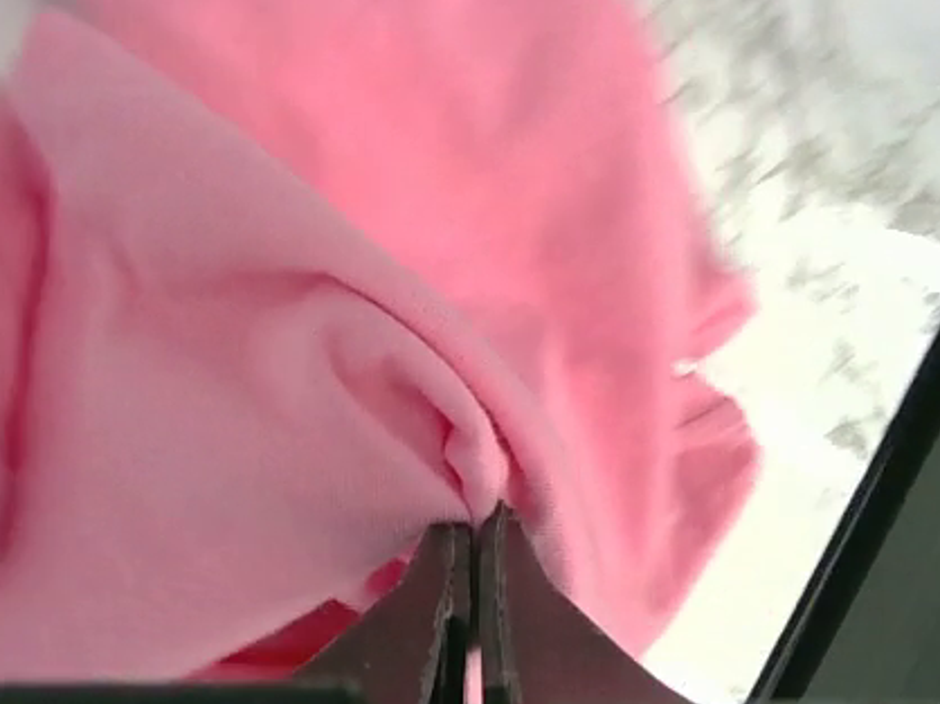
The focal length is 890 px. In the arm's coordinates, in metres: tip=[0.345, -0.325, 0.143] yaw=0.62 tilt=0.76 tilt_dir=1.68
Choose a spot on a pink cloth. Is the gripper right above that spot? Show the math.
Pink cloth: pixel (194, 392)
Spot straight below the gripper: (290, 380)
Offset right in the image ≈ -0.037 m
Offset up in the image ≈ 0.015 m
Image right, in the arm's axes = (cos(yaw), sin(yaw)) = (cos(0.62), sin(0.62)) = (0.814, 0.581)
Image up, in the arm's axes = (-sin(yaw), cos(yaw)) = (-0.581, 0.814)
Move = offset right × image right + offset up × image up = -0.037 × (0.814, 0.581) + 0.015 × (-0.581, 0.814) = (-0.039, -0.009) m
Target = tip + move = (0.345, -0.325) + (-0.039, -0.009) = (0.306, -0.334) m
Distance to move = √((-0.039)² + (-0.009)²) = 0.040 m
Lined up (within 0.02 m)? 0.040 ≥ 0.02, so no
